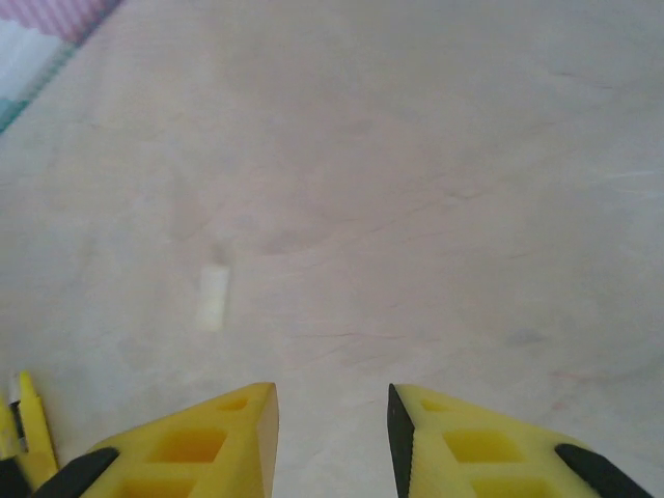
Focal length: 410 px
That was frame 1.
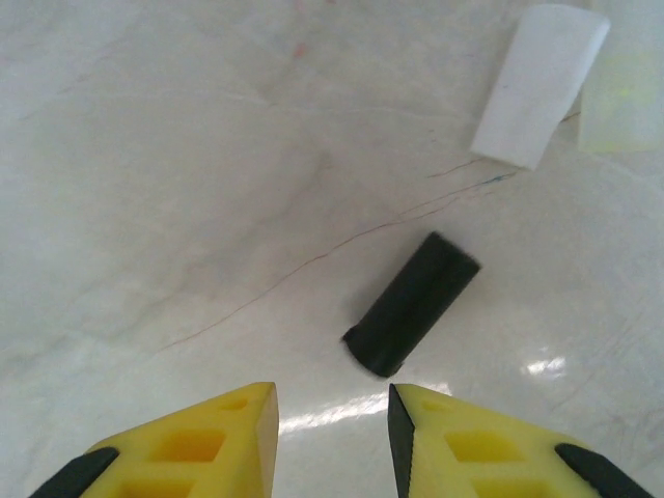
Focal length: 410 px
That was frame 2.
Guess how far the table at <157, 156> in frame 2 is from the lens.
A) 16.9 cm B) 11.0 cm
B
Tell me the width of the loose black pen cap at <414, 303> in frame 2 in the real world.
1.4 cm
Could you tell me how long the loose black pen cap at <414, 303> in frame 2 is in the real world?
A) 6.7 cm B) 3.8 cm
B
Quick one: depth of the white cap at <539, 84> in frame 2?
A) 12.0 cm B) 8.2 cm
B
